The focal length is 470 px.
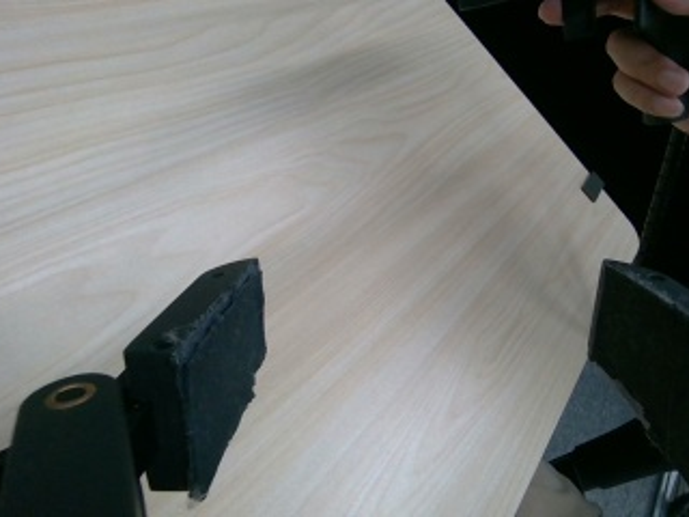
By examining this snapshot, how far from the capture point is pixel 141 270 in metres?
0.243

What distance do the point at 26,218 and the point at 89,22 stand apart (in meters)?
0.137

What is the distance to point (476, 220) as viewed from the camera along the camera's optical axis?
37.4cm

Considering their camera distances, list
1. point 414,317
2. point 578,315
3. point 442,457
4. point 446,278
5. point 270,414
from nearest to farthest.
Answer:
point 270,414
point 442,457
point 414,317
point 446,278
point 578,315

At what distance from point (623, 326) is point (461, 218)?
0.289 meters

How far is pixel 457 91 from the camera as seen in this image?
44.2 centimetres

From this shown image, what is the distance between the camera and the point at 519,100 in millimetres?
489

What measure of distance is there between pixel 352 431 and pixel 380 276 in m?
0.099

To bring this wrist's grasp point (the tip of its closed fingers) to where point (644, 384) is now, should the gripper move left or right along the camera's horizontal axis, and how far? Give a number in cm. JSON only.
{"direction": "right", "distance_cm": 3.3}

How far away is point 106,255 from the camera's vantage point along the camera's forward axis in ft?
0.786

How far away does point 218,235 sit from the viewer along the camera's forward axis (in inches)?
10.60

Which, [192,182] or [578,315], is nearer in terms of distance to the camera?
[192,182]

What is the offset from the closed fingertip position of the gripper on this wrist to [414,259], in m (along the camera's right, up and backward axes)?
(0.029, 0.007, -0.214)

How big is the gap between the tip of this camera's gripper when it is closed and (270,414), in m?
0.157

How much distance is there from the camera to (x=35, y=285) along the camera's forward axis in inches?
8.68

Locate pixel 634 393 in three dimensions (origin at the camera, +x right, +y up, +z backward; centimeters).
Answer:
(5.3, -2.5, -8.1)

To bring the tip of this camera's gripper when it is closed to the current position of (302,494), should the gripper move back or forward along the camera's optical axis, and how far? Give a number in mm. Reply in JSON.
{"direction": "forward", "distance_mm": 117}

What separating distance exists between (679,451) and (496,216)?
0.332 meters

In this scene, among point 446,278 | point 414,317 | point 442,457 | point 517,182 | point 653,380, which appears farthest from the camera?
point 517,182

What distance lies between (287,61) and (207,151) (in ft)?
0.369

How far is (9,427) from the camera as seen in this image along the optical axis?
195mm

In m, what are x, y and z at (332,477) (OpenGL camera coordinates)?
(-0.006, -0.111, -0.239)

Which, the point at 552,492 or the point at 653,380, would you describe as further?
the point at 552,492

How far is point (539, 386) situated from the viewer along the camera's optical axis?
0.326 meters

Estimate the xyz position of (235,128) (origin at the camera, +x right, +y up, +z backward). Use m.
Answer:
(-0.069, 0.083, -0.306)

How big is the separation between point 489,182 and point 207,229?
9.82 inches

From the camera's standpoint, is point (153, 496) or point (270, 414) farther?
point (270, 414)
